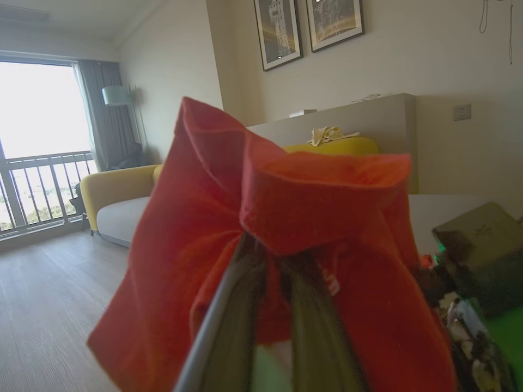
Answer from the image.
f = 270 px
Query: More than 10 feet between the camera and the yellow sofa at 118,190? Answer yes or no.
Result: no
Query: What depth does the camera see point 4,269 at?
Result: 7.1 feet
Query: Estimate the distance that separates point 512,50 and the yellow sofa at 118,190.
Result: 10.0 feet
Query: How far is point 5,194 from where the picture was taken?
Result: 9.3 feet
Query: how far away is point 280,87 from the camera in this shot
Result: 7.0 feet
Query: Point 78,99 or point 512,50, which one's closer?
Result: point 512,50
